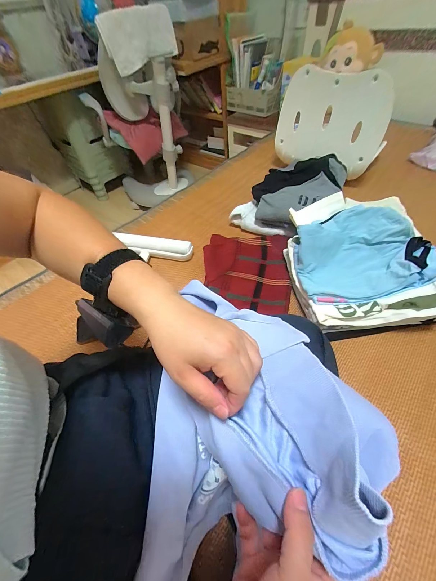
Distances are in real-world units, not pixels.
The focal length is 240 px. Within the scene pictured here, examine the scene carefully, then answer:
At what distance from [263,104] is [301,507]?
183.4 centimetres

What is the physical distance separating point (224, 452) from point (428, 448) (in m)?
0.393

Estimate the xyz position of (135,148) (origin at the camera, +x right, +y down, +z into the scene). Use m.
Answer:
(-0.495, -0.852, 1.431)

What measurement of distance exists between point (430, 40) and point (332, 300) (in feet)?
4.455

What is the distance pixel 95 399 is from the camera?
267 mm

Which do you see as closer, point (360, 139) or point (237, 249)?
point (237, 249)

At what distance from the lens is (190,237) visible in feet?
2.463

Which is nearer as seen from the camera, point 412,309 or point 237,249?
point 412,309

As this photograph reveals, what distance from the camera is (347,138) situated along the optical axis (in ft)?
2.572

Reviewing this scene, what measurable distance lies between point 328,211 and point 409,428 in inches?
20.20

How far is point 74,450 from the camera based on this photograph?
241mm

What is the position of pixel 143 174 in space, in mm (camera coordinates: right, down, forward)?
(-567, -891, 1831)

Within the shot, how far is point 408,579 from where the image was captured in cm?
30.8

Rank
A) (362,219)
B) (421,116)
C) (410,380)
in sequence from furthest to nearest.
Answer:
(421,116), (362,219), (410,380)

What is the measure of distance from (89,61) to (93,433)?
2.160 meters

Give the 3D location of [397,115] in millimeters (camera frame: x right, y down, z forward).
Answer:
(875, -850, 1156)

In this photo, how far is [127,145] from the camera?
1436 millimetres

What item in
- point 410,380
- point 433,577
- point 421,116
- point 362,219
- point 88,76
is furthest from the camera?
point 88,76

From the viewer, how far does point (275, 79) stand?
1.406 meters

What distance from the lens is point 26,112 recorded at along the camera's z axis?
5.109 ft

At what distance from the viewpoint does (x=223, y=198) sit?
89.6cm

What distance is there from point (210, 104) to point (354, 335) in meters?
1.855

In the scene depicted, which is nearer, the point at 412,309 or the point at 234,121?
the point at 412,309
